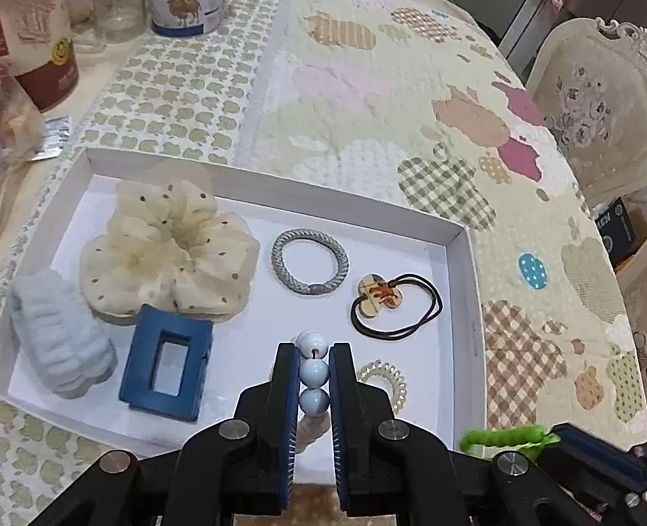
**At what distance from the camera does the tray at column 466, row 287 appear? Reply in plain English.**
Approximately 30.4 centimetres.

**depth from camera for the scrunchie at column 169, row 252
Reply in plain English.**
Close to 24.7 centimetres.

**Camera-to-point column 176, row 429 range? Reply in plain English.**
22.0 centimetres, roughly.

